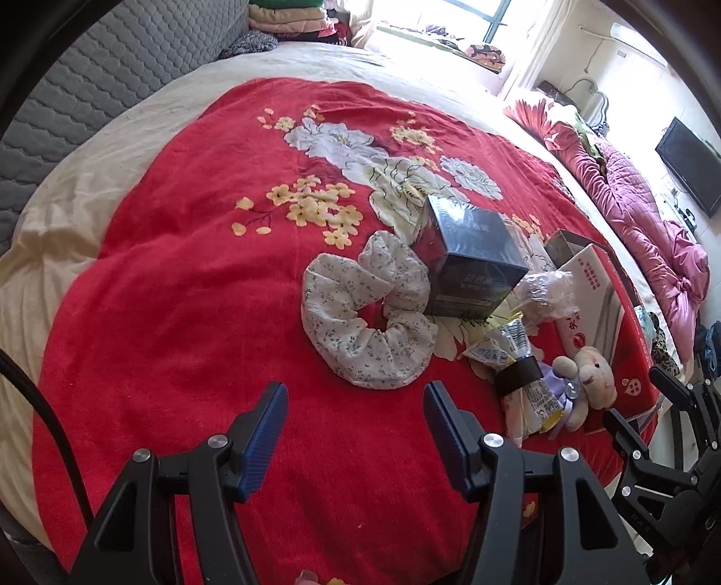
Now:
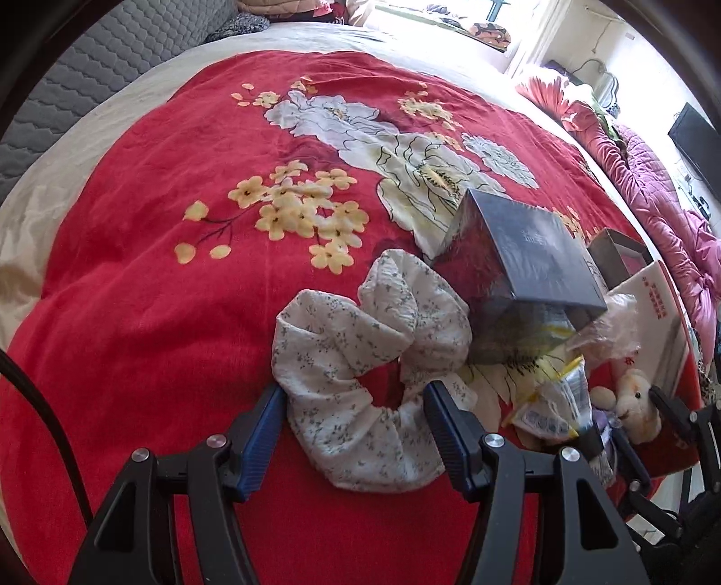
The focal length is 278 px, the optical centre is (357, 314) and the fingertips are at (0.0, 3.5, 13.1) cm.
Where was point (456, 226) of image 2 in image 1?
[420, 220]
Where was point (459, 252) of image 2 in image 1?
[421, 236]
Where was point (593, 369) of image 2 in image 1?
[536, 326]
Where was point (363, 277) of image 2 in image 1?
[362, 249]
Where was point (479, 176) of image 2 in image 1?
[449, 190]
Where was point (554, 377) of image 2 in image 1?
[498, 326]
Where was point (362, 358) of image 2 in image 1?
[363, 297]
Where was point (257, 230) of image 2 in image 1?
[287, 219]
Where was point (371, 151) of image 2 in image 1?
[366, 171]
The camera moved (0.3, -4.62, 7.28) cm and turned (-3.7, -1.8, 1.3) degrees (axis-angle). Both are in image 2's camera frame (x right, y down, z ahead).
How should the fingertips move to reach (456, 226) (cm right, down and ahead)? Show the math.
In image 1: (420, 220)
Lens distortion: small
Without the rotation = (420, 220) rotated by (3.7, 1.8, -1.3) degrees = (429, 197)
Shift in y = 197 - 226 = -29 px
Pixels from centre = 197 - 314 = -117 px
Depth = (focal length * move down - pixels from centre * move ahead) / shift = (278 * (-4.62) - (-117) * 7.28) / (-29) = (-1284.36 - (-851.76)) / (-29) = -432.6 / (-29) = 14.9 cm
Right of the camera ≈ 5.7 cm
Down from the camera ≈ -5.1 cm
Offset = (right, down, depth) - fingertips = (5.7, -5.1, 14.9) - (0.0, 3.5, 13.1) = (5.7, -8.6, 1.8) cm
Between the fingers? no
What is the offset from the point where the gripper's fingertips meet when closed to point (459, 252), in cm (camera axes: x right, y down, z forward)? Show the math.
In image 1: (421, 236)
Lens distortion: small
Without the rotation = (421, 236) rotated by (3.7, 1.8, -1.3) degrees = (430, 214)
Shift in y = 214 - 252 = -38 px
Pixels from centre = 214 - 314 = -100 px
Depth = (focal length * move down - pixels from centre * move ahead) / shift = (278 * (-4.62) - (-100) * 7.28) / (-38) = (-1284.36 - (-728)) / (-38) = -556.36 / (-38) = 14.6 cm
Right of the camera ≈ 5.7 cm
Down from the camera ≈ -3.5 cm
Offset = (right, down, depth) - fingertips = (5.7, -3.5, 14.6) - (0.0, 3.5, 13.1) = (5.7, -7.0, 1.5) cm
Between the fingers? no
